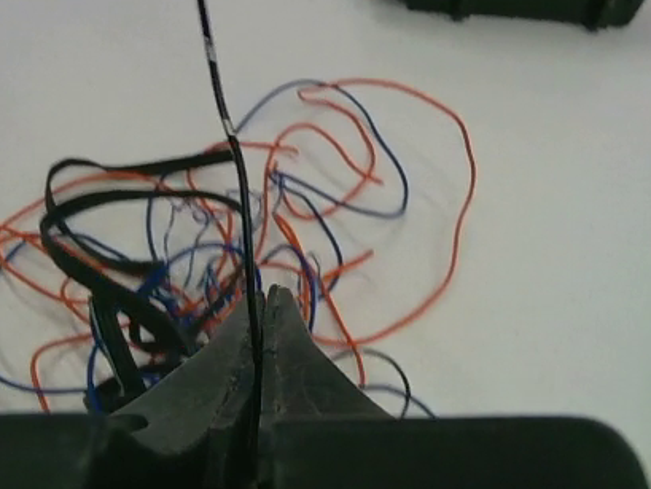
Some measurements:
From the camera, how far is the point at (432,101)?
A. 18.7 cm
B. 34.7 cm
B.
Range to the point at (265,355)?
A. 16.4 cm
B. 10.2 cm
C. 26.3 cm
B.
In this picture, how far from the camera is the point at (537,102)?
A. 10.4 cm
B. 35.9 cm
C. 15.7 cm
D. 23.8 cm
B.
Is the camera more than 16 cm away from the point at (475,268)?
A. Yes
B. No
A.
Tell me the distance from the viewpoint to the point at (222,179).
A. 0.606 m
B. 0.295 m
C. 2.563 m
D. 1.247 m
B.
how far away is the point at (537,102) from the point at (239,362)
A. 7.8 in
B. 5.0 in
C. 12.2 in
C.
